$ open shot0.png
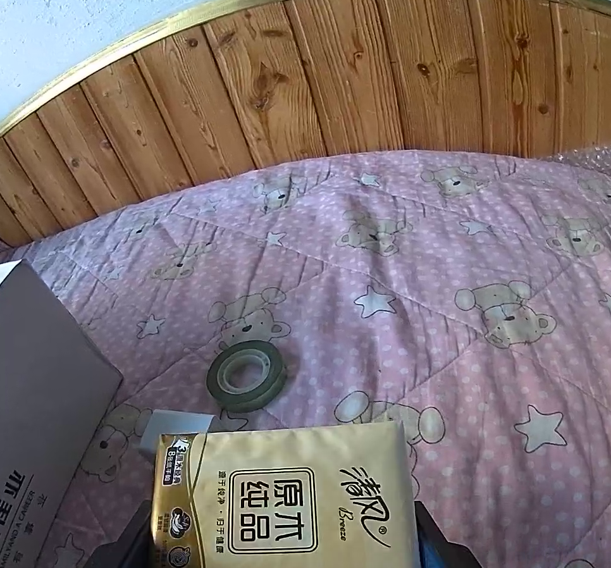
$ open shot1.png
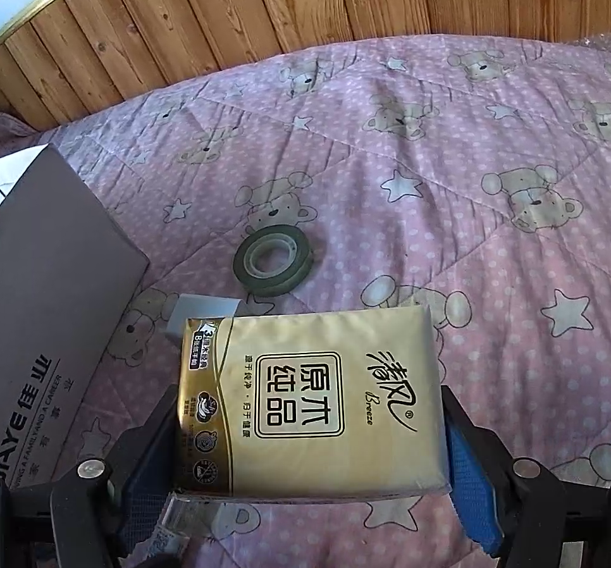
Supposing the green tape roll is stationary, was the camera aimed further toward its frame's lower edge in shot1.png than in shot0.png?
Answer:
yes
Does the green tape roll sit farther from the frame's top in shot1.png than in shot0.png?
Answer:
no
